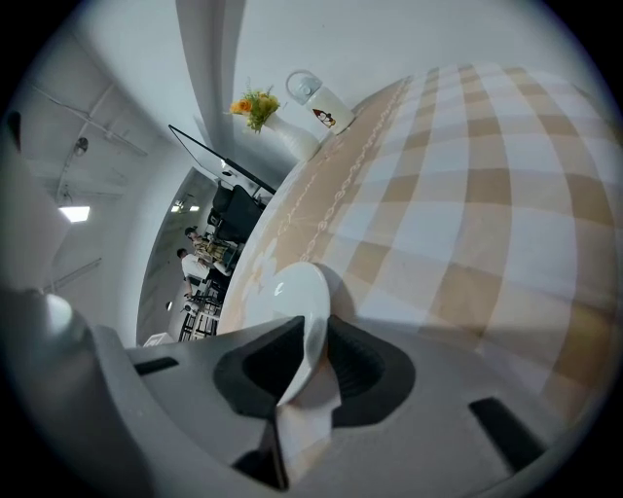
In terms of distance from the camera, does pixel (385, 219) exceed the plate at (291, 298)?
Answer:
No.
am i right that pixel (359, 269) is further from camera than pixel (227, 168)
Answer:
No.
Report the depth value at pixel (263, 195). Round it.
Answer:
139 centimetres.
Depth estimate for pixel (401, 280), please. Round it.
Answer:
8 centimetres.
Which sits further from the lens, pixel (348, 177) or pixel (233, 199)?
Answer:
Pixel (233, 199).
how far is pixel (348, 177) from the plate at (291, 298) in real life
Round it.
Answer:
18 centimetres.
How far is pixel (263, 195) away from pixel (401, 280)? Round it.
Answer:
150 centimetres.
